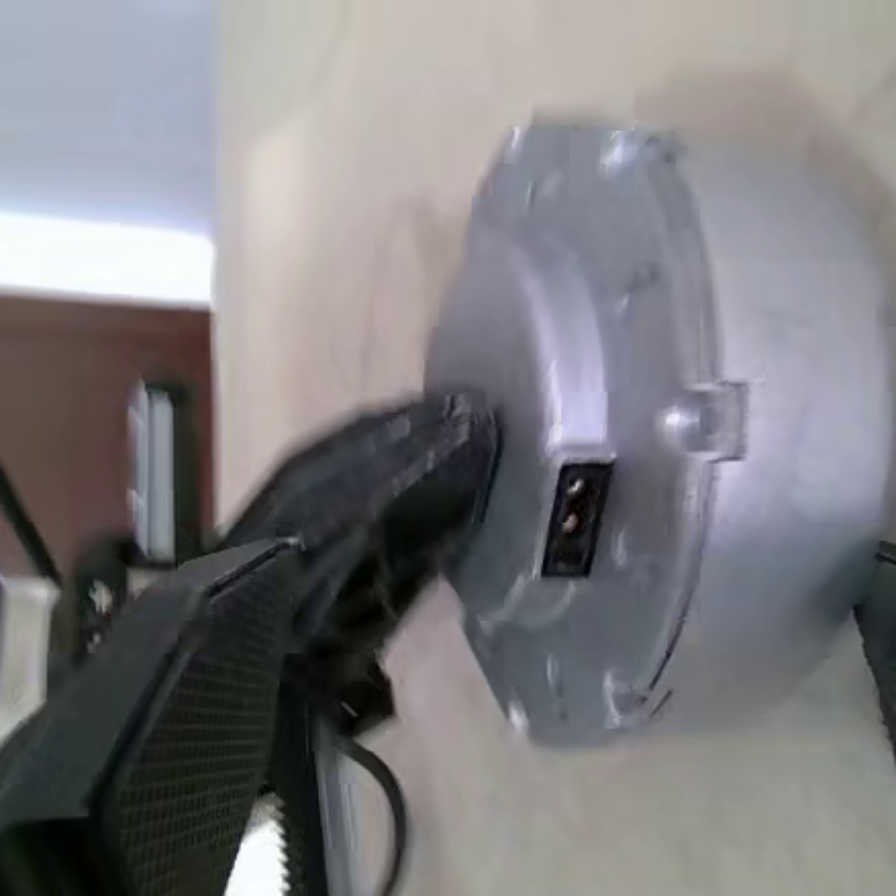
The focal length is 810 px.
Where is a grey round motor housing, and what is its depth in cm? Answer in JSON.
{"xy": [780, 345], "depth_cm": 8.1}
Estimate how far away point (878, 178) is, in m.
0.10
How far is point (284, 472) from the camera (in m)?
0.13
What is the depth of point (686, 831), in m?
0.13
